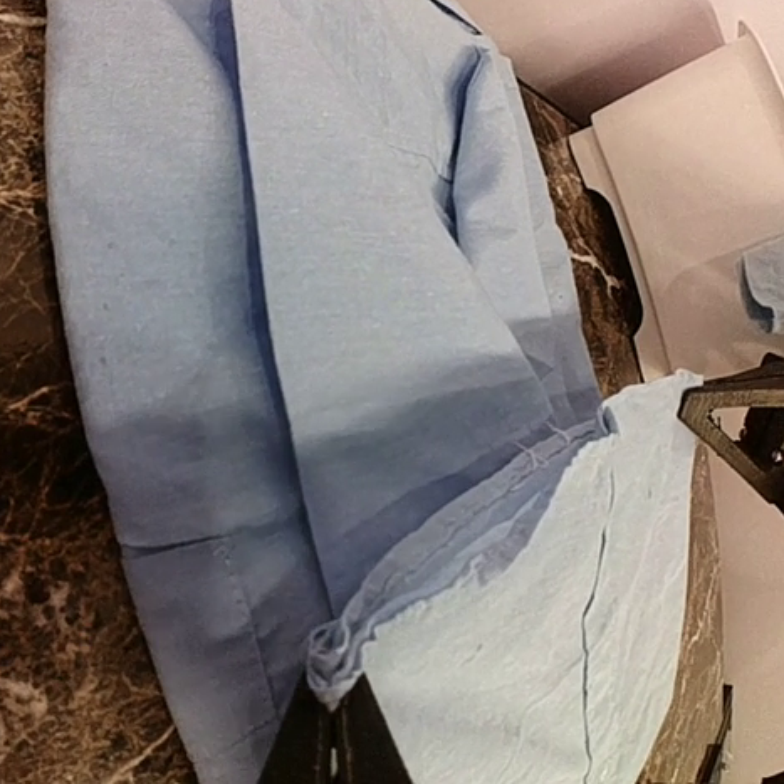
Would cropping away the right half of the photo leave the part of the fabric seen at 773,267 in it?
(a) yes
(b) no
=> b
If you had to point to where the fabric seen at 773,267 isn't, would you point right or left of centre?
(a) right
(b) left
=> b
